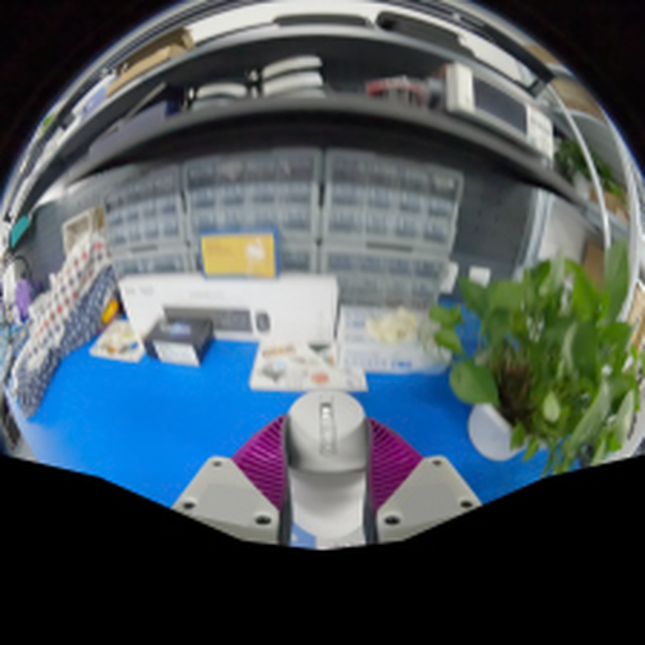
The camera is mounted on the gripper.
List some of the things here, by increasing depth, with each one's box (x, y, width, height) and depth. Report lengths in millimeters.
- yellow box: [202, 233, 74, 46]; 425 mm
- small black box: [144, 320, 69, 46]; 434 mm
- white cardboard box: [337, 305, 112, 69]; 444 mm

